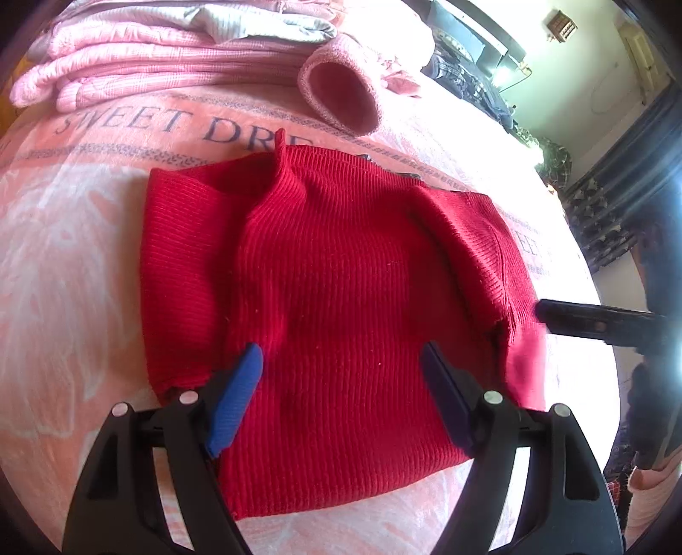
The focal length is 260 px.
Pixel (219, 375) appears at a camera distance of 3.3 in.
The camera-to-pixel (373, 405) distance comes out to 5.4 in.
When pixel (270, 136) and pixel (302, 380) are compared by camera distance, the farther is pixel (270, 136).
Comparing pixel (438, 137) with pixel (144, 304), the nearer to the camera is pixel (144, 304).
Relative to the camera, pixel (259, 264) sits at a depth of 5.9 in.
